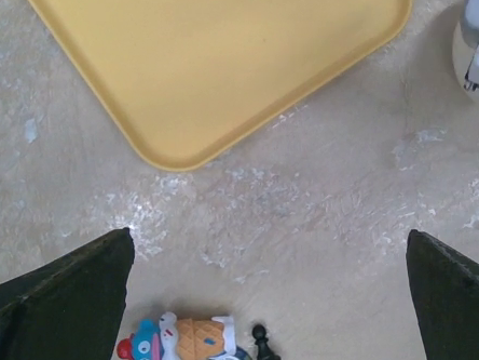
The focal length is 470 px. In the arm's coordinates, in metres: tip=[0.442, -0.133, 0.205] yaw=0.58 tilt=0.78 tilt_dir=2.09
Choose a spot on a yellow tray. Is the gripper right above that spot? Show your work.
Yellow tray: pixel (211, 2)
Spot straight below the gripper: (263, 180)
Error right in the image ≈ -0.036 m
Error up in the image ≈ 0.123 m
Image right, in the arm's axes = (cos(yaw), sin(yaw)) = (cos(0.58), sin(0.58)) = (0.836, 0.548)
Image up, in the arm's axes = (-sin(yaw), cos(yaw)) = (-0.548, 0.836)
Move = error right * image right + error up * image up = -0.036 * (0.836, 0.548) + 0.123 * (-0.548, 0.836) = (-0.098, 0.083) m
New position = tip + move = (0.442, -0.133) + (-0.098, 0.083) = (0.344, -0.050) m
Length of the move = sqrt((-0.098)^2 + 0.083^2) = 0.128 m
Lined up (within 0.02 m)? 0.128 >= 0.02, so no
